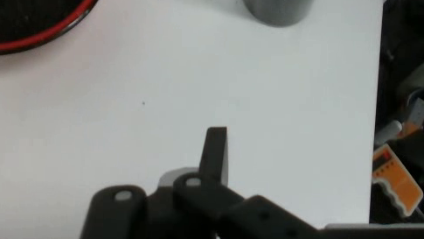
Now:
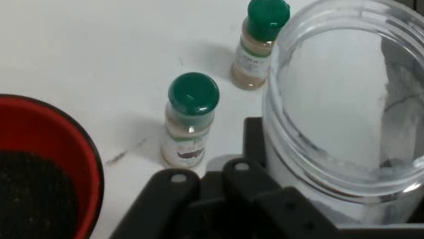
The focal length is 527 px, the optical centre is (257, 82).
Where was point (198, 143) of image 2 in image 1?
out of view
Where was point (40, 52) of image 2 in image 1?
out of view
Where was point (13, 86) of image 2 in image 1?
out of view
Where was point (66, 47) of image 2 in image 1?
out of view
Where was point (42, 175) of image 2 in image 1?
out of view
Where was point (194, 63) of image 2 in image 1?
out of view
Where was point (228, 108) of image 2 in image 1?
out of view
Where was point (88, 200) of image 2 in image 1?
out of view
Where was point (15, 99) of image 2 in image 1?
out of view
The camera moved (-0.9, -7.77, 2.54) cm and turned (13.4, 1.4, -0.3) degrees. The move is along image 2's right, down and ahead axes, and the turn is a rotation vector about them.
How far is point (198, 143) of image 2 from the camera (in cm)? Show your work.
Same point in image 1: out of view, so can't triangulate
Depth by eye ≈ 41.8 cm
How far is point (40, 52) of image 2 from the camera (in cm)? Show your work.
Same point in image 1: out of view, so can't triangulate
Depth by eye ≈ 49.4 cm
